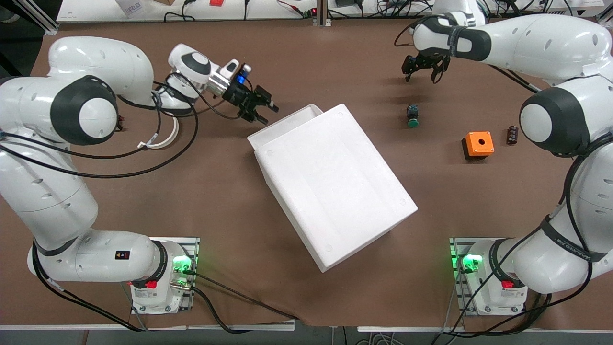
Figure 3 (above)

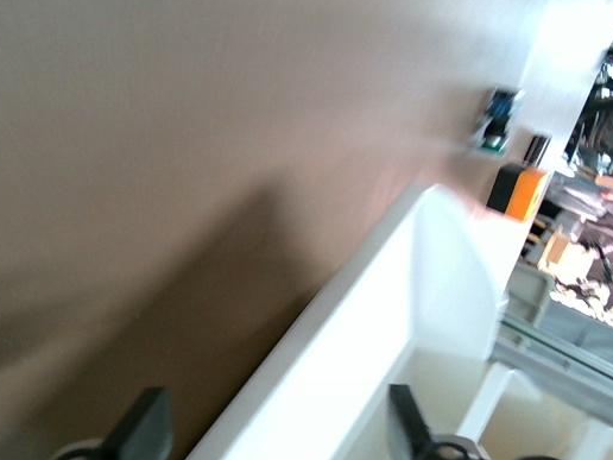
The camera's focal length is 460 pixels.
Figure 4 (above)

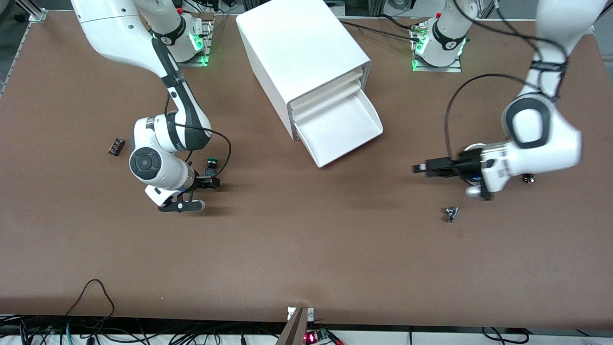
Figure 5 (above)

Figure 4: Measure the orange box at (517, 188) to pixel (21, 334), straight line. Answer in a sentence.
Taking depth into account, the orange box at (517, 188) and pixel (21, 334) are 0.721 m apart.
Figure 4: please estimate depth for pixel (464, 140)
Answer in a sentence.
Along the camera's viewing axis, pixel (464, 140) is 0.536 m out.
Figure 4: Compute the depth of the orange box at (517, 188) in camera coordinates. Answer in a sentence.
The z-distance from the camera to the orange box at (517, 188) is 0.735 m.
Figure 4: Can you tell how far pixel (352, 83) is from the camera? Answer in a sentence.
The depth of pixel (352, 83) is 0.299 m.
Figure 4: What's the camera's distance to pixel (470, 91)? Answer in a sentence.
The photo places pixel (470, 91) at a depth of 0.477 m.
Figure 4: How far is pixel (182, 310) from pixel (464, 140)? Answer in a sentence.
Pixel (464, 140) lies at a distance from pixel (182, 310) of about 0.406 m.
